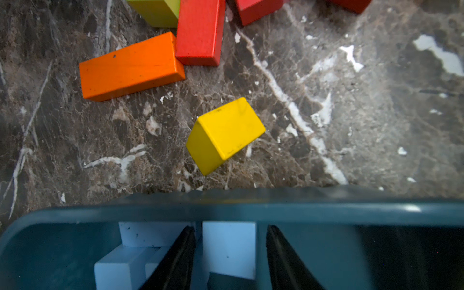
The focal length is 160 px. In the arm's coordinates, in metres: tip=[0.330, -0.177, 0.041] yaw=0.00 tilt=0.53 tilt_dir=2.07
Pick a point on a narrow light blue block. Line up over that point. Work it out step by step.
Narrow light blue block: pixel (224, 250)
Spot straight below the gripper: (228, 232)
Offset right in the picture ≈ 0.000 m
Offset up in the picture ≈ -0.004 m
Picture right, in the arm's axes = (cos(yaw), sin(yaw)) = (cos(0.00), sin(0.00)) = (1.000, 0.000)
Picture up, in the arm's axes = (-sin(yaw), cos(yaw)) = (0.000, 1.000)
Move = offset right * picture right + offset up * picture up = 0.000 * (1.000, 0.000) + (-0.004) * (0.000, 1.000) = (0.000, -0.004) m
Goal = tip + move = (0.330, -0.177) + (0.000, -0.004) = (0.330, -0.181) m
Length of the move = sqrt(0.000^2 + (-0.004)^2) = 0.004 m
Lined up before moving (within 0.02 m)? 0.004 < 0.02, so yes
